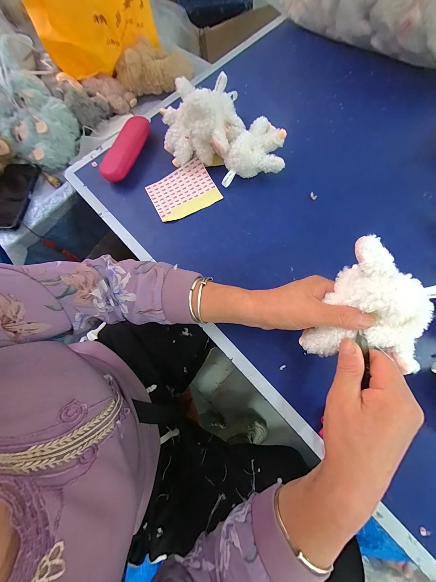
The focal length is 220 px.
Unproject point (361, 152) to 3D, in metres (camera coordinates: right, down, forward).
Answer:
(0.272, -0.261, 0.419)

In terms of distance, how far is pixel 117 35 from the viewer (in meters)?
0.46

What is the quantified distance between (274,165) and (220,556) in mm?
546

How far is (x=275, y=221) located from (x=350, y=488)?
1.170 feet

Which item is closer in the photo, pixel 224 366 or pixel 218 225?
pixel 218 225

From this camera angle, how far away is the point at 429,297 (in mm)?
214

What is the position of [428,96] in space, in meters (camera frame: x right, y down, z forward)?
(0.420, -0.386, 0.441)

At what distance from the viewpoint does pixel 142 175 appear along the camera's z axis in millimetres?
433

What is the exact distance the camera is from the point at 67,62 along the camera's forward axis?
474mm

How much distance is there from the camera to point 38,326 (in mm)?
231

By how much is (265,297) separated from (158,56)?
60.7 cm

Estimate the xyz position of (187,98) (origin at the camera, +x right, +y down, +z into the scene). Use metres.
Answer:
(-0.052, -0.321, 0.369)

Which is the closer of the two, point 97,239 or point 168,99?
point 168,99

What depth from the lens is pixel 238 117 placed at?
419 mm

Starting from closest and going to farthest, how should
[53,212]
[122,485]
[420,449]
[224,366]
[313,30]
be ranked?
1. [122,485]
2. [420,449]
3. [53,212]
4. [313,30]
5. [224,366]

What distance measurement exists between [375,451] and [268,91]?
2.067 ft

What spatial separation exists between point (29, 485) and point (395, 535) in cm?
38.9

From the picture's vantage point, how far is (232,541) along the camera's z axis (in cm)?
24.9

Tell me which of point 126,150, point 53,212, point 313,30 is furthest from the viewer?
point 313,30

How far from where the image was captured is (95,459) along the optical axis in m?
0.23

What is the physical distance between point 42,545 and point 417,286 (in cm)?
37.4

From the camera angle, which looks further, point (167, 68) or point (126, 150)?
point (167, 68)

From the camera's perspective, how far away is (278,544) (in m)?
0.22
